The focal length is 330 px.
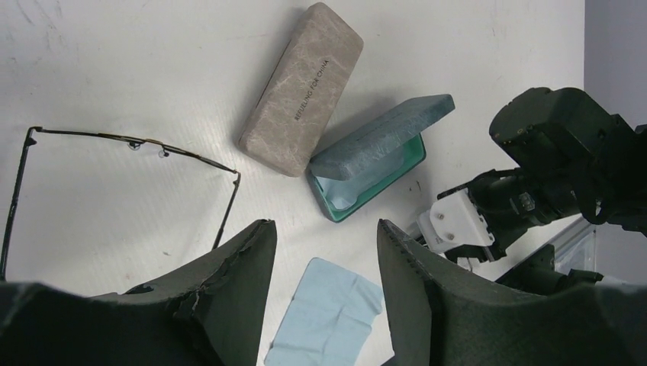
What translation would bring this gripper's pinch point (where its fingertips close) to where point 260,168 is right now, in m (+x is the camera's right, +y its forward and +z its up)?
(-0.058, 0.183, 0.031)

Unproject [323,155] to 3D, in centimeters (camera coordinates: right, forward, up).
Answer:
(0.4, 32.6, 2.5)

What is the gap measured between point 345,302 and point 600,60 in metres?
0.714

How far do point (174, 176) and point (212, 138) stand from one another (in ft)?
0.158

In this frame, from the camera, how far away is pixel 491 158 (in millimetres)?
520

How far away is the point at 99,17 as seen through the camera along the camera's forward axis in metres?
0.253

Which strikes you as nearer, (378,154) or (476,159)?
(378,154)

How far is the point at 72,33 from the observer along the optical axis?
246mm

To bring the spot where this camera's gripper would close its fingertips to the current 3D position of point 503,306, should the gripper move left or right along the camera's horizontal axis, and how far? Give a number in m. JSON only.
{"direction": "right", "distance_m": 0.026}

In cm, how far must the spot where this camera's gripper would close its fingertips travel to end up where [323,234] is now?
23.7

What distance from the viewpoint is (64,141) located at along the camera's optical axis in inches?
9.86

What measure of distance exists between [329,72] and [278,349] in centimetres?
31.0

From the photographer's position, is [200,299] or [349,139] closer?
[200,299]

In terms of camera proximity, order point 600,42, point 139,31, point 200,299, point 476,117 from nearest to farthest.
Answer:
1. point 200,299
2. point 139,31
3. point 476,117
4. point 600,42

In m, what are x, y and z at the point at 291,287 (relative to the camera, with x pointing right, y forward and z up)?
(-0.032, 0.369, -0.122)

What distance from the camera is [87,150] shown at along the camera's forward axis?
0.258m

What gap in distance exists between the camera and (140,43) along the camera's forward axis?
267 millimetres

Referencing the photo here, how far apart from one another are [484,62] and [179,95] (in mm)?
431

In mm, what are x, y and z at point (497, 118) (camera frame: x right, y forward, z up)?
(154, 278, 53)

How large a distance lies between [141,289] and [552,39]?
0.733m

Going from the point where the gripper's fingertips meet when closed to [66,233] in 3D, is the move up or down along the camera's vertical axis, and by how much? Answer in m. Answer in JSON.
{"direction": "down", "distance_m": 0.024}

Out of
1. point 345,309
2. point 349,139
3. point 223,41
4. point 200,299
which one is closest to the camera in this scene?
point 200,299

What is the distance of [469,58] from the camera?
0.465m

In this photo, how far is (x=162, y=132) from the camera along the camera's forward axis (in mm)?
283

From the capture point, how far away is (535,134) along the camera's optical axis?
0.240 meters

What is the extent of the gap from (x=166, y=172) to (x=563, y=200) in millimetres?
342

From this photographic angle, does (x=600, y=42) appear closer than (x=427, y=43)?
No
